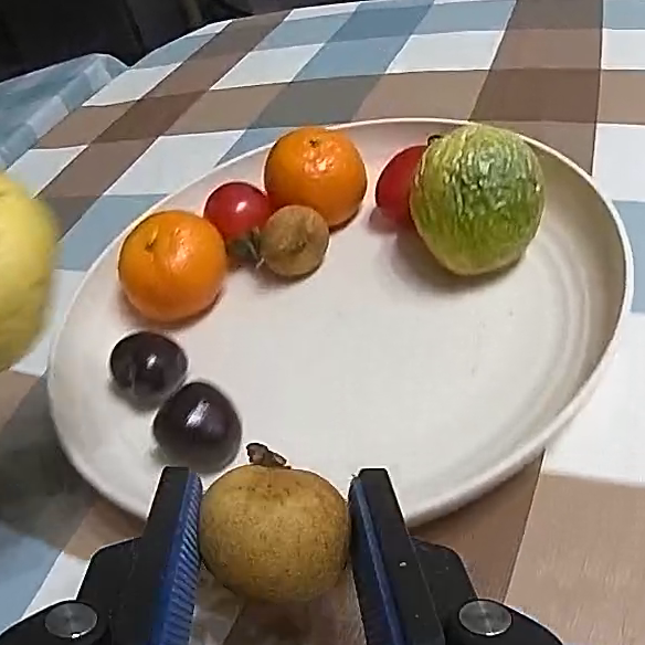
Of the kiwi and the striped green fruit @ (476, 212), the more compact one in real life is the kiwi.
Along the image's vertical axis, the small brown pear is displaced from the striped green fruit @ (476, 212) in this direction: down.
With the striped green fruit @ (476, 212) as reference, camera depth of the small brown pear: closer.
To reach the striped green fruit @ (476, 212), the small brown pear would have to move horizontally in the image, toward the right.
